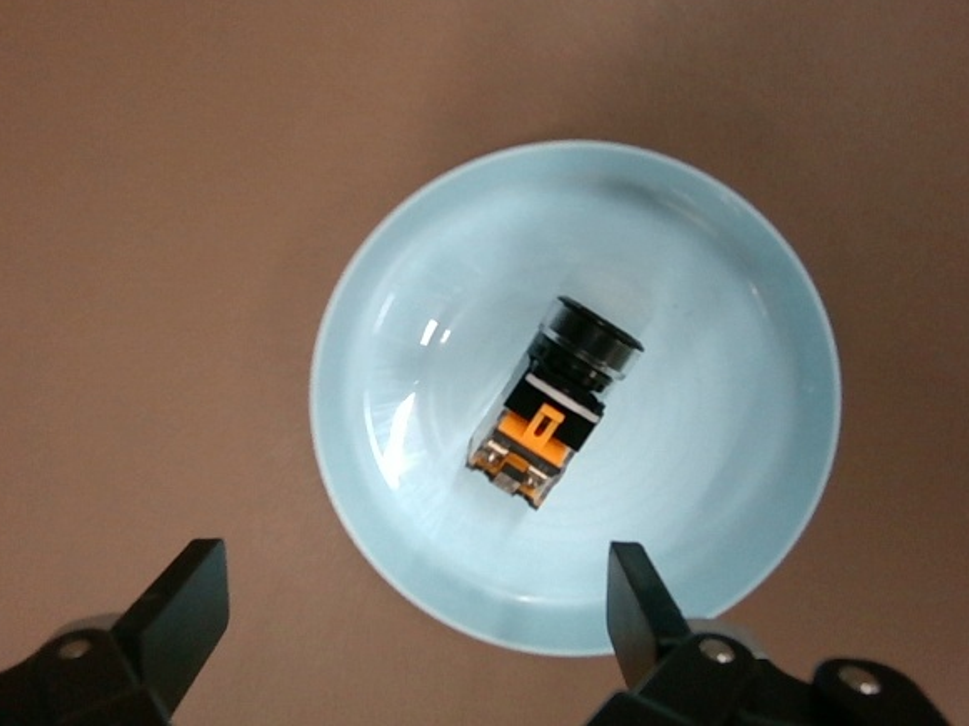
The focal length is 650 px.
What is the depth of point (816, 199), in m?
0.230
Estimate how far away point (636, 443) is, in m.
0.237
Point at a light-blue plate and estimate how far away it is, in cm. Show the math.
Location: (704, 466)
Endpoints: (324, 481), (823, 307)
Size in pixels = sqrt((823 - 324)^2 + (481 - 307)^2) = 528 px
Physical size ≈ 18.5 cm
Depth = focal length * physical size / size in pixels = 650 * 18.5 / 528 = 22.8 cm
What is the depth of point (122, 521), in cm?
26.7
